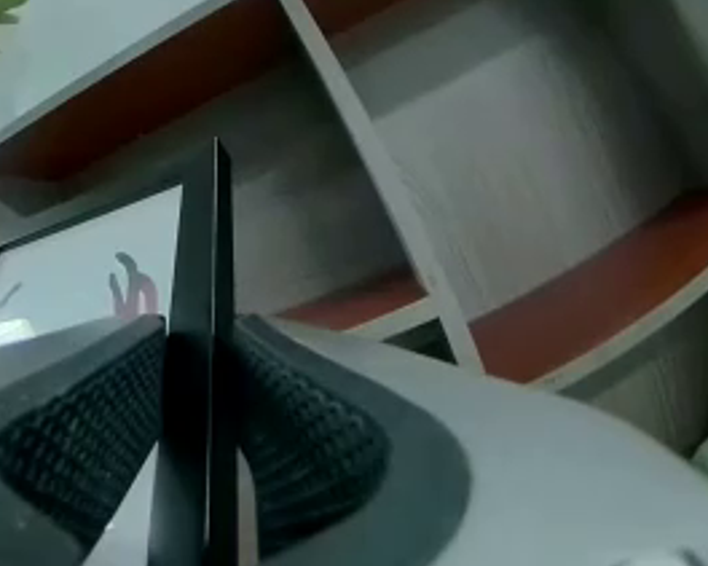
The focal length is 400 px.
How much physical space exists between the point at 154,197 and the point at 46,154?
0.789 feet

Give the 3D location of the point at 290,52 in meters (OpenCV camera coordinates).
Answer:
(-0.044, -0.192, 0.307)

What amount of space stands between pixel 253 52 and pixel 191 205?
211 millimetres

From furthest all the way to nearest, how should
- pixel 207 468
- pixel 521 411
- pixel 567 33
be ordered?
pixel 567 33 → pixel 207 468 → pixel 521 411

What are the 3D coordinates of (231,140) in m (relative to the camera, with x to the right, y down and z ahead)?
(-0.104, -0.123, 0.336)

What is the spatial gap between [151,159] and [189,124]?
0.170ft

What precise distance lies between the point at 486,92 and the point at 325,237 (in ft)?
0.592

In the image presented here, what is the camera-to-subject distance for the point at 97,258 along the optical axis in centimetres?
13.1

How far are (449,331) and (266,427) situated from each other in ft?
0.442

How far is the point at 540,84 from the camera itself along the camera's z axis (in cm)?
32.3

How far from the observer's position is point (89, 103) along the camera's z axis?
0.227 m

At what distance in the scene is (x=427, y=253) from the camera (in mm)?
220

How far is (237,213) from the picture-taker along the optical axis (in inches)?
13.63

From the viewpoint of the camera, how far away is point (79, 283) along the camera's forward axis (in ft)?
0.426

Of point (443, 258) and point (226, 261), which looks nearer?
point (226, 261)

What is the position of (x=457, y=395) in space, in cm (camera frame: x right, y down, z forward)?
(2.0, 2.2, 8.7)

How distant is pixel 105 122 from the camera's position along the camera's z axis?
10.53 inches

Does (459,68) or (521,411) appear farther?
(459,68)

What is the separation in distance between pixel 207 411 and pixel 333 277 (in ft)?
0.798

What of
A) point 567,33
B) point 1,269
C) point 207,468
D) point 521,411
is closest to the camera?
point 521,411

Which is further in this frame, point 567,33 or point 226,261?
point 567,33

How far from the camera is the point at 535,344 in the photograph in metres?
0.265

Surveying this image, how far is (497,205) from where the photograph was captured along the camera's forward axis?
340mm
